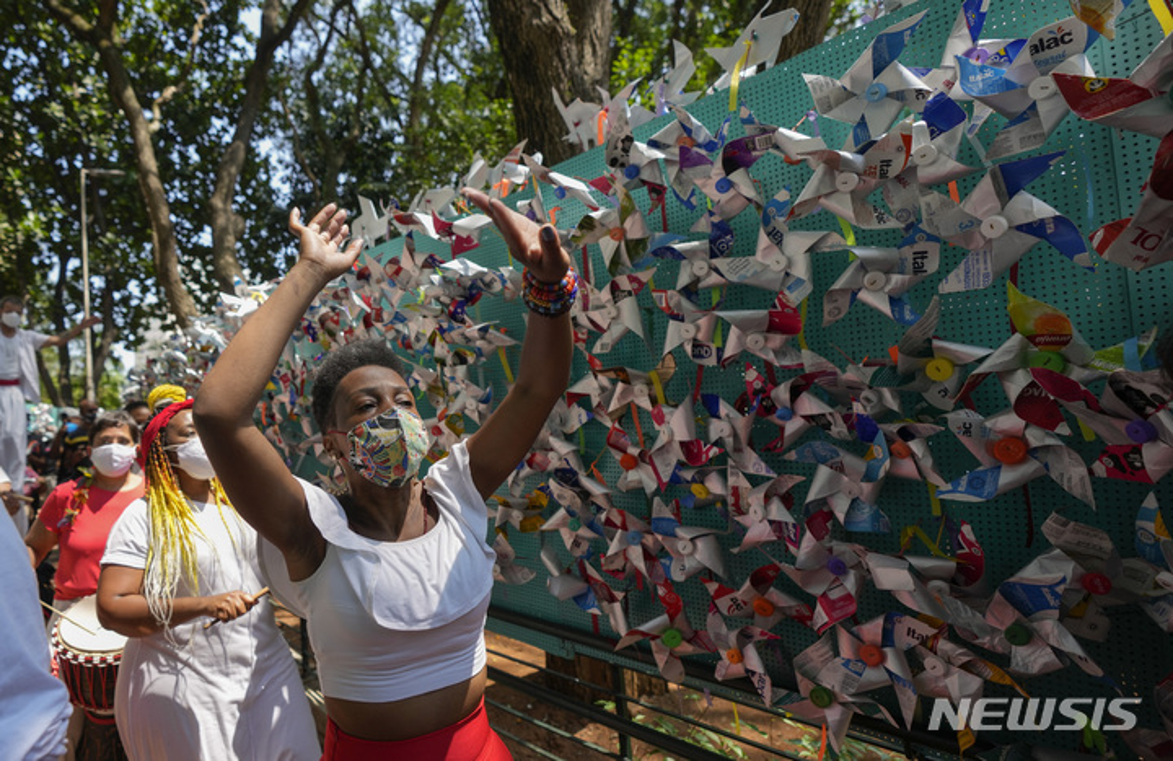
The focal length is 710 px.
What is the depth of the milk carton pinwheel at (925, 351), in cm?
159.6
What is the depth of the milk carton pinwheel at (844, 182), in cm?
161.3
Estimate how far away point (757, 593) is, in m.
1.974
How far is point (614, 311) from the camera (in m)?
2.217
